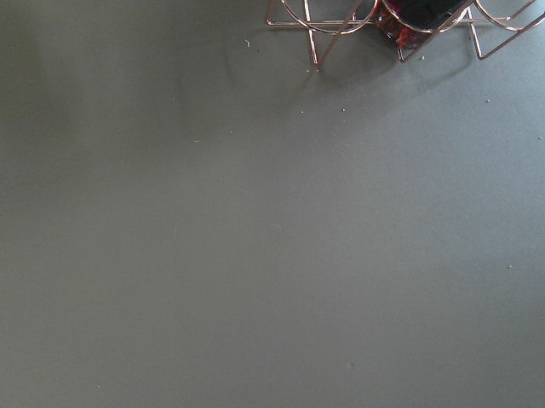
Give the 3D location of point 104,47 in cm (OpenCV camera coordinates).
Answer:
(-14.6, -13.9, 34.4)

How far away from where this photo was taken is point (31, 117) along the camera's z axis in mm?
326

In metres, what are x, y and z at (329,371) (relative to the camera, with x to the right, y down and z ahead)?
(0.049, 0.143, 0.343)

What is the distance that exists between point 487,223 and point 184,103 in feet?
1.019

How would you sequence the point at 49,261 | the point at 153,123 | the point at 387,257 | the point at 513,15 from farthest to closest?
the point at 513,15 > the point at 387,257 > the point at 153,123 > the point at 49,261

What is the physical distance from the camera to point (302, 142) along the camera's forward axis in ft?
1.197

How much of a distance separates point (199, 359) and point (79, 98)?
0.790 ft

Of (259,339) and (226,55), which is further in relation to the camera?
(226,55)

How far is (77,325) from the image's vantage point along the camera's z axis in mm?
312

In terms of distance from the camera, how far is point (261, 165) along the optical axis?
355mm

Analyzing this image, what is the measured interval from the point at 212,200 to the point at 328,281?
12.5cm

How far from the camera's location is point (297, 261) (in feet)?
1.148

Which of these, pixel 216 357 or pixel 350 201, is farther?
pixel 350 201

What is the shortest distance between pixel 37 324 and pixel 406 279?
313 millimetres

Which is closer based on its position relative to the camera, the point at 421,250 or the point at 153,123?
the point at 153,123

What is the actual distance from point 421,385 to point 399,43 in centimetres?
32.1

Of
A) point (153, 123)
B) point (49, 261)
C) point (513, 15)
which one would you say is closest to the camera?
point (49, 261)

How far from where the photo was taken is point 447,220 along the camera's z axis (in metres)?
0.381

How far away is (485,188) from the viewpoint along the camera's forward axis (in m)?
0.393

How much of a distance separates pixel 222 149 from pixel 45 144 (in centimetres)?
14.5

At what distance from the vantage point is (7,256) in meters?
0.309

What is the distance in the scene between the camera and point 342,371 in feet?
1.130

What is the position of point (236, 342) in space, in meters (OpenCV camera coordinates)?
(-0.031, 0.114, 0.332)
